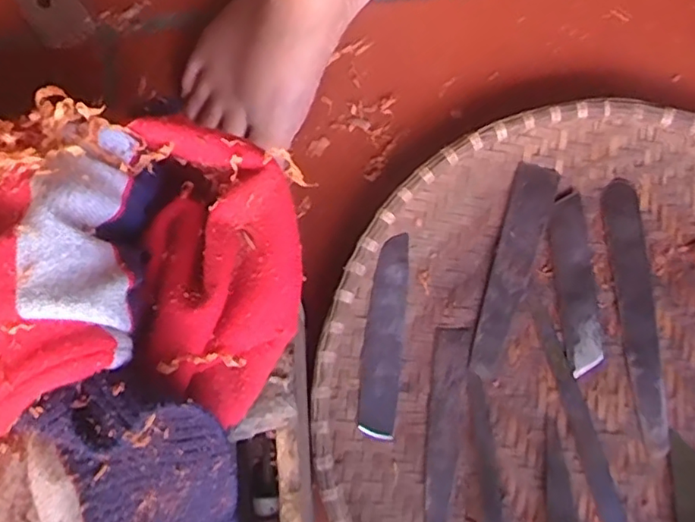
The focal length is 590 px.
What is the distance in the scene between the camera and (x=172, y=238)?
8.53 inches

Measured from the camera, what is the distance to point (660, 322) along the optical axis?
0.34 meters

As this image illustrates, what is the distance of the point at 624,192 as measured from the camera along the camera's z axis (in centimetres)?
36.2

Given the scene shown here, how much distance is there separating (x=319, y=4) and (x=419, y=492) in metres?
0.27

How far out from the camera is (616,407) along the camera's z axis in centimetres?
32.7

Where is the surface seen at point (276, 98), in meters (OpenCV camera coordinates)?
(-0.041, -0.093, 0.338)

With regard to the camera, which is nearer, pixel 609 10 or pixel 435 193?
pixel 435 193

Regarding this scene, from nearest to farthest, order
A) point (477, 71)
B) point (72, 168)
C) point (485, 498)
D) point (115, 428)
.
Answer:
point (115, 428) < point (72, 168) < point (485, 498) < point (477, 71)

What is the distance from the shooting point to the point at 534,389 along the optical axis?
1.099 ft

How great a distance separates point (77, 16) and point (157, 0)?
0.05 m

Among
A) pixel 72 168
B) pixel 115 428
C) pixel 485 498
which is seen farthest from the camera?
pixel 485 498

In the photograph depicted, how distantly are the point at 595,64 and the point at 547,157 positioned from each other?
0.08 meters

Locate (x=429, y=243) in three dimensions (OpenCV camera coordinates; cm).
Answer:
(4.9, -1.1, 35.2)

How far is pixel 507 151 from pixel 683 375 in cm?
16.1

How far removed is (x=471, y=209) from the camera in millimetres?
358

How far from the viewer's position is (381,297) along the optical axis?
1.115 ft

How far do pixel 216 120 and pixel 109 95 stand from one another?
7.8 centimetres

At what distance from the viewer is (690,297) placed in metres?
0.35

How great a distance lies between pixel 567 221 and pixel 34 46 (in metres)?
0.35

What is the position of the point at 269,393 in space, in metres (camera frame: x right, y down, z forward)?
(-0.027, 0.047, 0.209)

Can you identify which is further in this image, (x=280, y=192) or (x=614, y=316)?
(x=614, y=316)

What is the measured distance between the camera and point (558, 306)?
34.7 centimetres

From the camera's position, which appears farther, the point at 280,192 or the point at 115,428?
the point at 280,192
